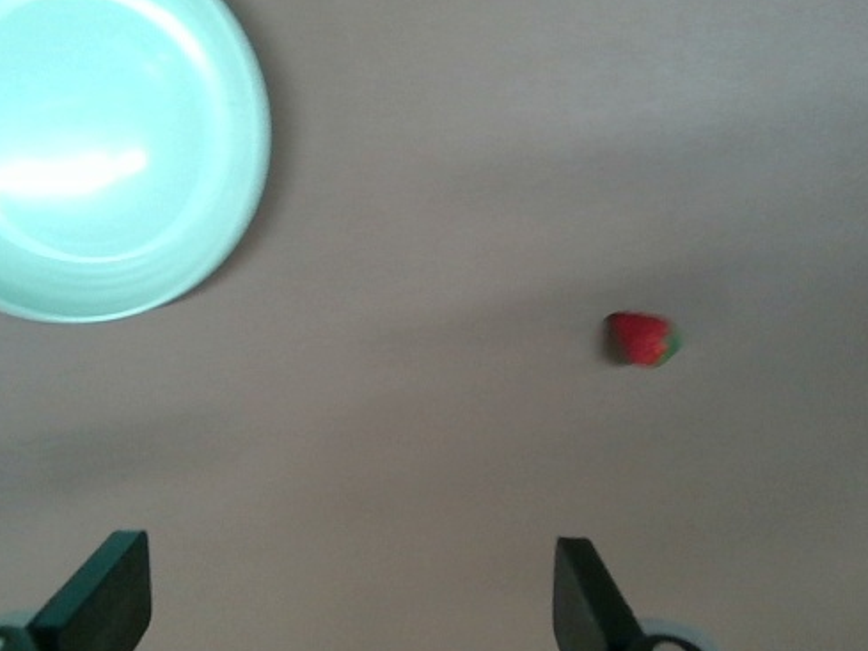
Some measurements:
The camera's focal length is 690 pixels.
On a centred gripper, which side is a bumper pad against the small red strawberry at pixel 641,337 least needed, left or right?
Left.

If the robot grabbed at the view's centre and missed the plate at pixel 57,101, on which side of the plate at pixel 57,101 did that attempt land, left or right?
Right.

